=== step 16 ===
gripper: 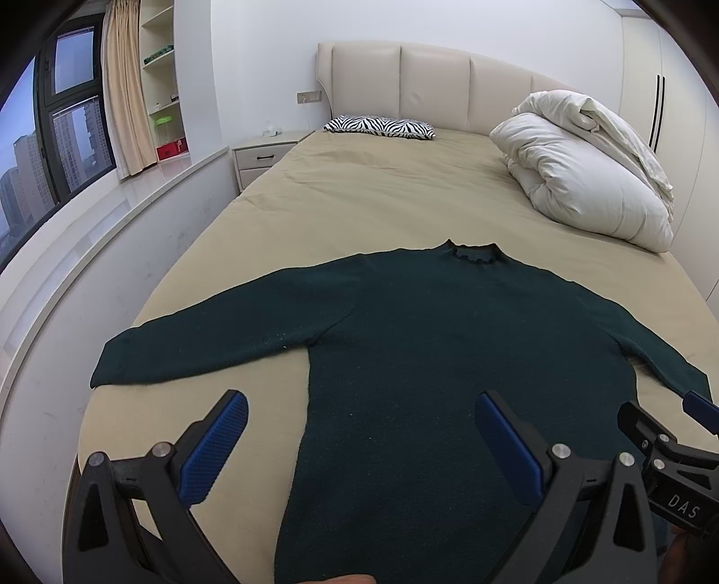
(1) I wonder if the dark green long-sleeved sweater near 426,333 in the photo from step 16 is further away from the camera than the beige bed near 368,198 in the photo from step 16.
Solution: No.
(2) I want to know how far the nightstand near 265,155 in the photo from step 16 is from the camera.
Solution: Approximately 145.8 centimeters.
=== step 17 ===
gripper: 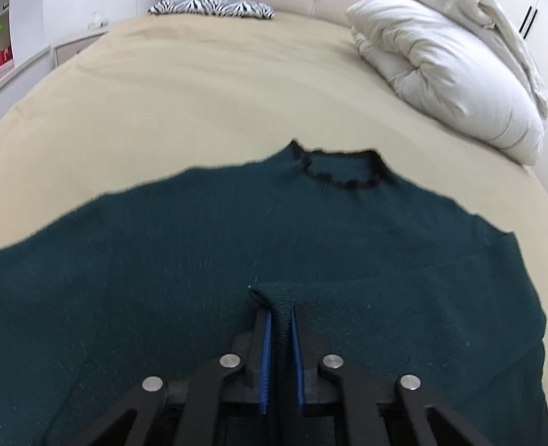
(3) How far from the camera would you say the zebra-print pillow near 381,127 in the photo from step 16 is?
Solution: Approximately 119.9 centimeters.
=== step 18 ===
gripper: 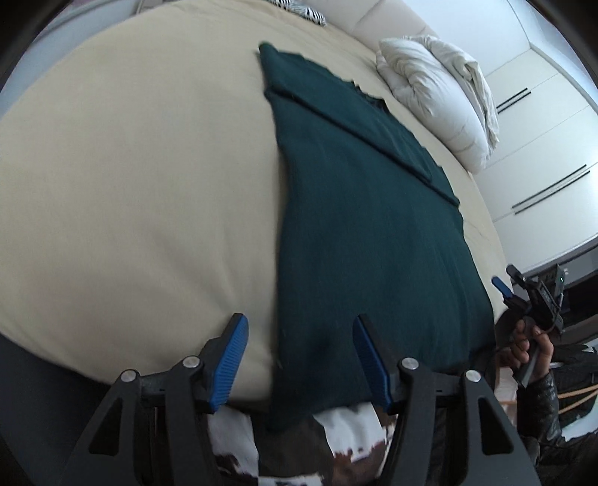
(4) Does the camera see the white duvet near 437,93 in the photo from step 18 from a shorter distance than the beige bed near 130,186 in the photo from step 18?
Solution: No.
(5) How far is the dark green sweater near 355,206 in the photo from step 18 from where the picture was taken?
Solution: Approximately 19.6 centimeters.
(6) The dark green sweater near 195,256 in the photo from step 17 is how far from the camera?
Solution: Approximately 14.0 centimeters.
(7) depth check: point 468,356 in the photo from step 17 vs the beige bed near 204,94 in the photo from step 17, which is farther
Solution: The beige bed near 204,94 in the photo from step 17.
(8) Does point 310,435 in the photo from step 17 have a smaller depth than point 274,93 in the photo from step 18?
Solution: Yes.
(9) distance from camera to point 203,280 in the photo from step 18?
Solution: Approximately 10.9 centimeters.
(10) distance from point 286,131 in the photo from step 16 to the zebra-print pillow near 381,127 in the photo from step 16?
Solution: Approximately 86.0 centimeters.
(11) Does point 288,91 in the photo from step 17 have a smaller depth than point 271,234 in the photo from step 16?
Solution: Yes.
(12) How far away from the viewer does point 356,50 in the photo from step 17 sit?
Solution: Approximately 74.9 centimeters.
